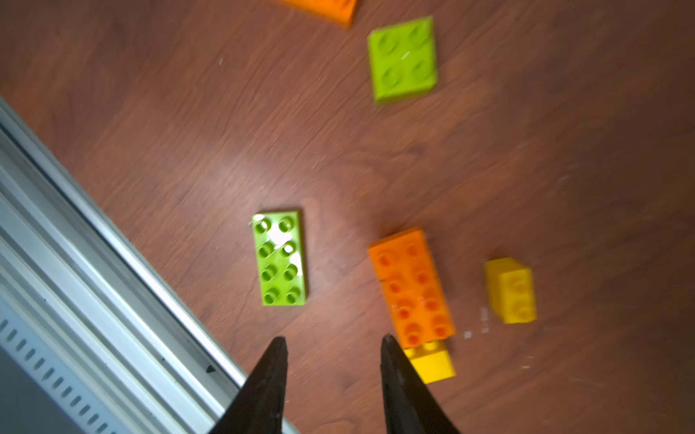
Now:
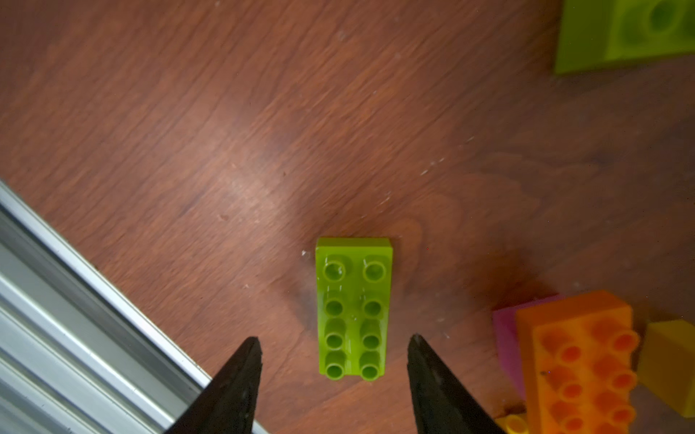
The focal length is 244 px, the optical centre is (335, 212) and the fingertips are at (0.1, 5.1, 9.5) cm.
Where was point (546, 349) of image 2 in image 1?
[381, 263]
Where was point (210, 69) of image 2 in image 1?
[192, 120]
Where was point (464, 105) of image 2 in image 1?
[329, 126]
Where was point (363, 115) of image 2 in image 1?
[274, 137]
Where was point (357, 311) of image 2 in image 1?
[280, 256]
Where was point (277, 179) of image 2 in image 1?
[231, 177]
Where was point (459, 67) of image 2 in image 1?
[322, 106]
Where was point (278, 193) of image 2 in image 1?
[232, 186]
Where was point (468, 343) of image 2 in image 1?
[364, 283]
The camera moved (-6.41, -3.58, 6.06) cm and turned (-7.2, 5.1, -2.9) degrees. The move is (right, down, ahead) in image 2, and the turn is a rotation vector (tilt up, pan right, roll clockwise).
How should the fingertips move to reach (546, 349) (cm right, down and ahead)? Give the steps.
In image 1: (381, 263)
Lens distortion: small
With the camera's turn undone = (381, 263) rotated by (7.2, -5.1, 2.9) degrees = (356, 233)
Shift in x = 356 - 546 = -190 px
Pixels from centre = 356 - 335 = 21 px
Depth = (focal length × move right - pixels from centre × move ahead) / shift = (244 × (-6.41) - 21 × 6.06) / (-190) = (-1564.04 - 127.26) / (-190) = -1691.3 / (-190) = 8.9 cm
Right of the camera ≈ 7.7 cm
Down from the camera ≈ 4.7 cm
From the fingertips = (right, down, depth) - fingertips = (7.7, 4.7, 8.9) - (0.1, 5.1, 9.5) = (7.6, -0.4, -0.6) cm
If I closed now, would that point be between the fingertips? no
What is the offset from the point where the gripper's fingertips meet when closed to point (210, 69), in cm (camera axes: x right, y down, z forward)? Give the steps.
In image 1: (192, 120)
Lens distortion: small
With the camera's turn undone = (192, 120) rotated by (7.2, -5.1, 2.9) degrees = (157, 67)
Shift in x = 157 - 210 = -53 px
Pixels from centre = 157 - 335 = -178 px
Depth = (focal length × move right - pixels from centre × move ahead) / shift = (244 × (-6.41) - (-178) × 6.06) / (-53) = (-1564.04 - (-1078.68)) / (-53) = -485.36 / (-53) = 9.2 cm
Right of the camera ≈ -4.8 cm
Down from the camera ≈ -5.0 cm
From the fingertips = (right, down, depth) - fingertips = (-4.8, -5.0, 9.2) - (0.1, 5.1, 9.5) = (-4.9, -10.1, -0.3) cm
If I closed now, would that point be between the fingertips? no
